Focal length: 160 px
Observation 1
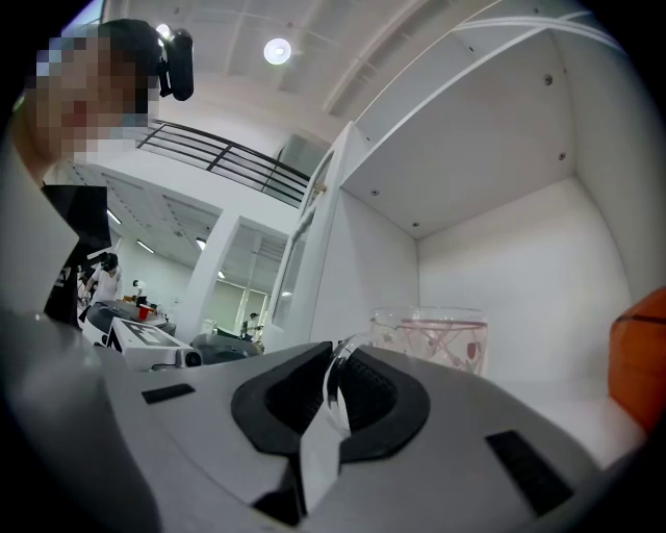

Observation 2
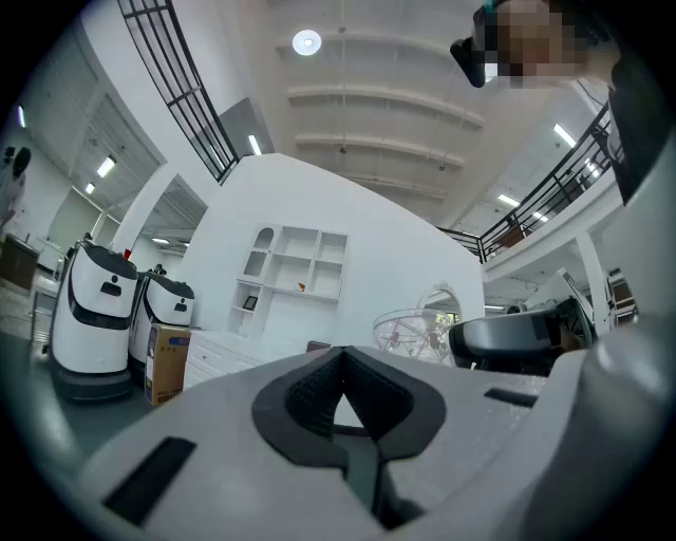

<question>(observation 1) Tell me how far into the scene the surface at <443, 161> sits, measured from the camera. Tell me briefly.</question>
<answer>Looks like 0.18 m.</answer>
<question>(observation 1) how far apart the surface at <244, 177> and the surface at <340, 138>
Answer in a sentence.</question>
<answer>My estimate is 2.38 m.</answer>
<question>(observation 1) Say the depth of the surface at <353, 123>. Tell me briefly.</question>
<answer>Roughly 0.39 m.</answer>
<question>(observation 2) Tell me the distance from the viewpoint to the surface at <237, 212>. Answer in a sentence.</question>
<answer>The camera is 1.98 m from the surface at <237, 212>.</answer>
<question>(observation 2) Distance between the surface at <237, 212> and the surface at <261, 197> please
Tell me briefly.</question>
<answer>About 0.42 m.</answer>
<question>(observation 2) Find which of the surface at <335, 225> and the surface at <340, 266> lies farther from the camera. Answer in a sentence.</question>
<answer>The surface at <335, 225> is more distant.</answer>
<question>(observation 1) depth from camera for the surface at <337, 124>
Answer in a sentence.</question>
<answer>It's about 2.99 m away.</answer>
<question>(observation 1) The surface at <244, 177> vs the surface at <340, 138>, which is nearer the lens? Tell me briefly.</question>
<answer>Should be the surface at <340, 138>.</answer>
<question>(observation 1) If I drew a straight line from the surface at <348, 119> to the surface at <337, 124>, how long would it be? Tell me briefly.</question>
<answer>Best guess: 0.28 m.</answer>
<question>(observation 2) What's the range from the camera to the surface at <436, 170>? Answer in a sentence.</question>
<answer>It's about 4.03 m away.</answer>
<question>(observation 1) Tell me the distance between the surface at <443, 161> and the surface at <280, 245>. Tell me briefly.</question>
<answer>2.59 m or so.</answer>
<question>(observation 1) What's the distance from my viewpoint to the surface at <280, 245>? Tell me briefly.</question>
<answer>Close to 2.53 m.</answer>
